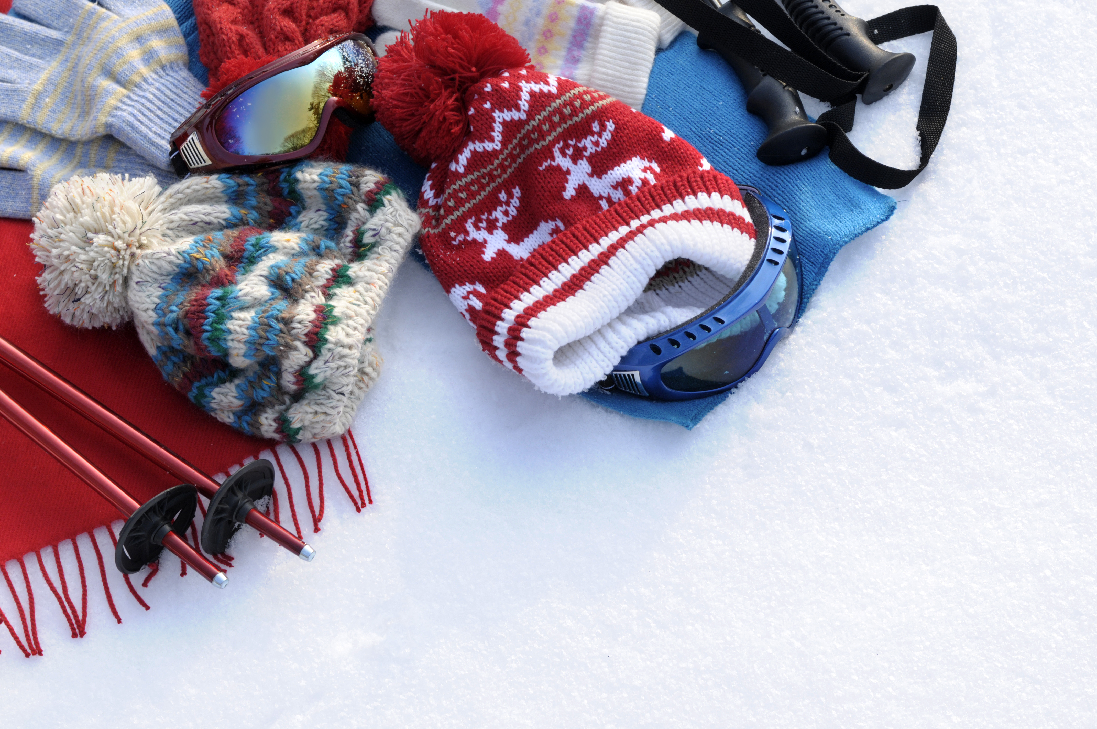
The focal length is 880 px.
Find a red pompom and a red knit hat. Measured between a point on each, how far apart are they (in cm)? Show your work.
Red pompom: at (439, 79), depth ≈ 68.6 cm
Red knit hat: at (555, 203), depth ≈ 70.0 cm
Offset in the image plane ≈ 13.0 cm
Depth offset = 70.0 − 68.6 = 1.4 cm
Total distance = √(offset in the image plane² + depth offset²) = √(13.0² + 1.4²) = 13.1 cm
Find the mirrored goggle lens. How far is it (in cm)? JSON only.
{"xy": [296, 102], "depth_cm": 70.7}
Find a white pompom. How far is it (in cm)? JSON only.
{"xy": [94, 245], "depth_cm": 65.1}
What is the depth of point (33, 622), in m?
0.654
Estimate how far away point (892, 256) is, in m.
0.733
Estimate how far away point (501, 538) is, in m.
0.676
